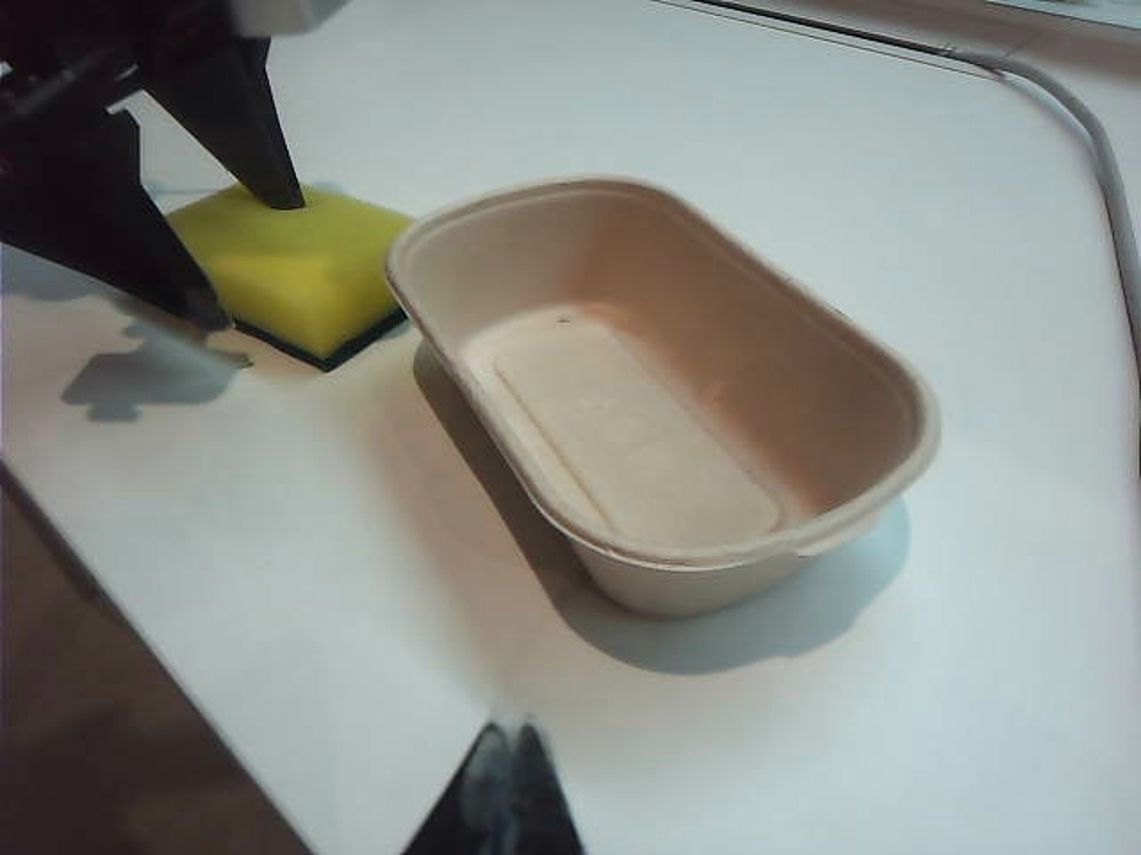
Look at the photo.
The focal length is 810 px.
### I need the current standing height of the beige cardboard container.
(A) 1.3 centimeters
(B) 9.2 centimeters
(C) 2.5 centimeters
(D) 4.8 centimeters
(D) 4.8 centimeters

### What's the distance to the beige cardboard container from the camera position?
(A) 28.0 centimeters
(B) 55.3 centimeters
(A) 28.0 centimeters

